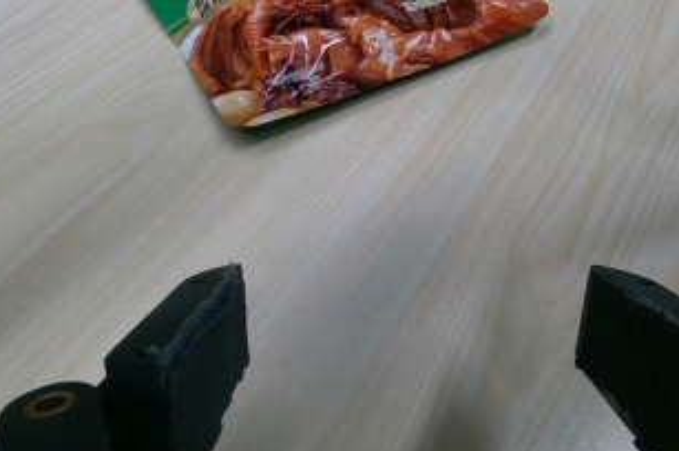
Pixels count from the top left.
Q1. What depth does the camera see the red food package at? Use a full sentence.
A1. The red food package lies at roughly 7.9 inches from the camera.

